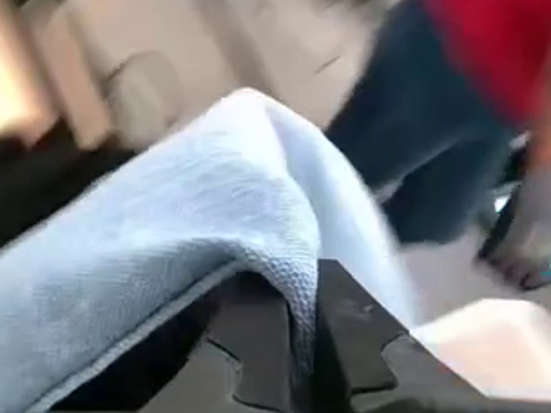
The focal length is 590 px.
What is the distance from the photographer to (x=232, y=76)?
6.884ft

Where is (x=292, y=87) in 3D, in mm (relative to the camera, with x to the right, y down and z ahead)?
(60, -463, 2301)

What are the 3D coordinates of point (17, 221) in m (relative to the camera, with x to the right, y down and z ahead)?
(-0.170, 0.010, 0.370)

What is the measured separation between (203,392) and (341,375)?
0.053 ft

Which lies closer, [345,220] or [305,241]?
[305,241]

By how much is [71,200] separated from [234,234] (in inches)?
12.87

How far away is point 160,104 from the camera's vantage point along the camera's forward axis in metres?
1.82

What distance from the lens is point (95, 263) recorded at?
10.3 cm

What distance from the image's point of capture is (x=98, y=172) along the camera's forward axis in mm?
412

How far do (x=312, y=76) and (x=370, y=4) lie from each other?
0.86m

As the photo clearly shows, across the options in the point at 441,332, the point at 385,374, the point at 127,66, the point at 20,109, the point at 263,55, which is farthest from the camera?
the point at 263,55

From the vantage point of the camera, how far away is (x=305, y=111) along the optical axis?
2.28 m

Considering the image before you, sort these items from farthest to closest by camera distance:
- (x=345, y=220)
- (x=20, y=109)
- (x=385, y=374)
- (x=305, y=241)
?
(x=20, y=109) → (x=345, y=220) → (x=305, y=241) → (x=385, y=374)

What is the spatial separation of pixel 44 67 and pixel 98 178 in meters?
0.18

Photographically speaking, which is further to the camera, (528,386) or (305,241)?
(528,386)

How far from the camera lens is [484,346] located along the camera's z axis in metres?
0.32

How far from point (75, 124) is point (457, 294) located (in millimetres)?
2311

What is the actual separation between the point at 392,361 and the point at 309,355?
1.4 cm

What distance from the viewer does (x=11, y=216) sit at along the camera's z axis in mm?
368

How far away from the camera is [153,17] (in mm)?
1973

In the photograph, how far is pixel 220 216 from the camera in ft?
0.34

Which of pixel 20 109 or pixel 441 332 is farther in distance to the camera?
pixel 20 109

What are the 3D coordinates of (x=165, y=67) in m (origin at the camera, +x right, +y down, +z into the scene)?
(-0.365, -0.458, 1.902)
